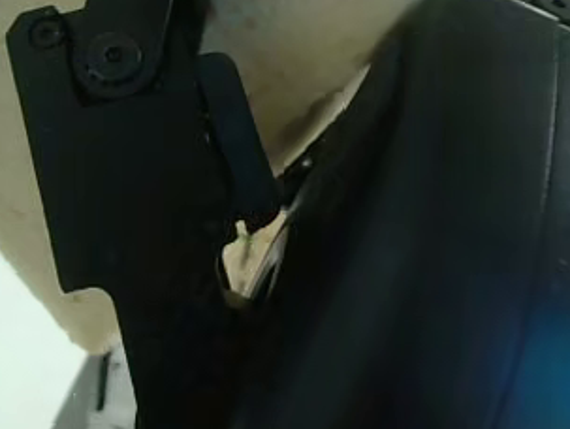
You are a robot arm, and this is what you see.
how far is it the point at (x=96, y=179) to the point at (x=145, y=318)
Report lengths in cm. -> approx 1.9 cm
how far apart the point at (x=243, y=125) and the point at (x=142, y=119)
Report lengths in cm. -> Roughly 1.4 cm in a straight line.
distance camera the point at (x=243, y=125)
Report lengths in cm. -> It's about 7.8 cm away.
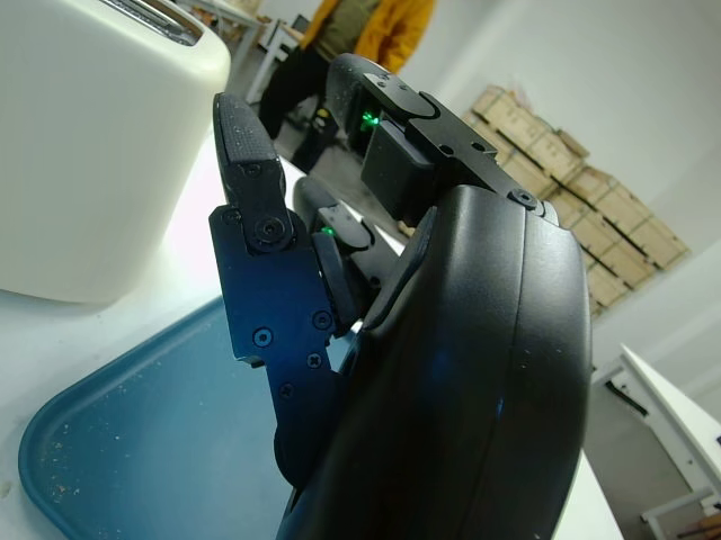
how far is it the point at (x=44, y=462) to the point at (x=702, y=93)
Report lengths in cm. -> approx 439.6 cm
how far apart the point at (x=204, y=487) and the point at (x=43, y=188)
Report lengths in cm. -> Roughly 17.1 cm in a straight line.
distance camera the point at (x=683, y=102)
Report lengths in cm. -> It's about 282.2 cm away.
